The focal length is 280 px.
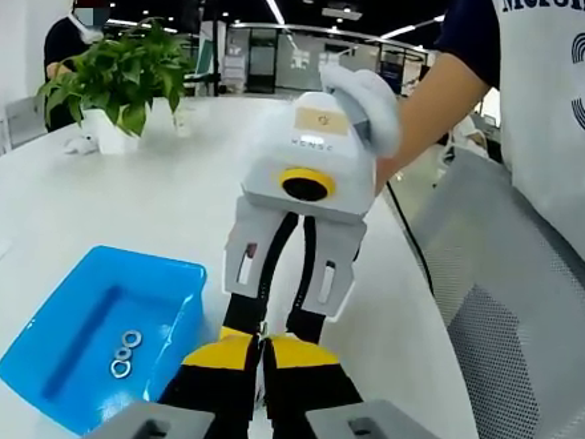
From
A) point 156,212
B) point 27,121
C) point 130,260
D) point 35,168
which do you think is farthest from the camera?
point 27,121

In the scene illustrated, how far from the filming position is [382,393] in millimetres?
193

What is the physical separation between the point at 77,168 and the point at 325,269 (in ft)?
2.081

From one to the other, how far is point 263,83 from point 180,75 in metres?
5.650

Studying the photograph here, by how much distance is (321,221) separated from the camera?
179mm

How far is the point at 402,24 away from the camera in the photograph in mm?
4406

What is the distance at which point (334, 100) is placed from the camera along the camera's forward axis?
138 millimetres

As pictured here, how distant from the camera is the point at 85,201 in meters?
0.388

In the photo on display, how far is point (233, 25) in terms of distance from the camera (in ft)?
16.198

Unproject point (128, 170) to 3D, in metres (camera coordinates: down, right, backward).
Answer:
(-0.102, -0.344, -0.513)

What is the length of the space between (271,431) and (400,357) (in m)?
0.134

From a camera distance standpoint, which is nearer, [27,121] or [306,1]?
[27,121]

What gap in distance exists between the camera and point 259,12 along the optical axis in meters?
4.625

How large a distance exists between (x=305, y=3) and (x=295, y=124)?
5810 millimetres

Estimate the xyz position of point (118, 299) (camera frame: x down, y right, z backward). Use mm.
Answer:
(84, -172, -236)

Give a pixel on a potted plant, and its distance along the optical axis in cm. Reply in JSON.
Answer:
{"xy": [113, 83], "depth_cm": 45.8}

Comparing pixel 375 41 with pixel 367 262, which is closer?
pixel 367 262

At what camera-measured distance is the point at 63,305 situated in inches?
6.74
